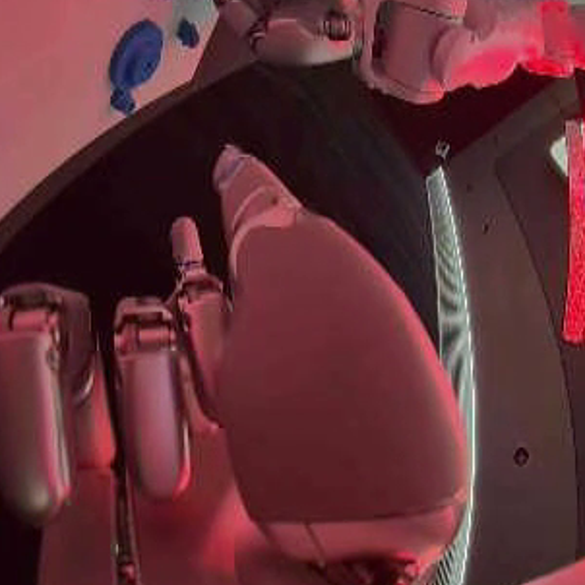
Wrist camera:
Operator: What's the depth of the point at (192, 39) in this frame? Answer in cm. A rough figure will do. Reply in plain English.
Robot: That's 21 centimetres.
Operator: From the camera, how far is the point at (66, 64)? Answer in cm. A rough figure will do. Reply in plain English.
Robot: Estimated at 11 centimetres.
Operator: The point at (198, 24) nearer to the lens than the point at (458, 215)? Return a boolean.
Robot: true
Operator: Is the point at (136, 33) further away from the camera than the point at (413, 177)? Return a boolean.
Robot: false
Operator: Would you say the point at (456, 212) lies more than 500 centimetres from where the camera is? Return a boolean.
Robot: false
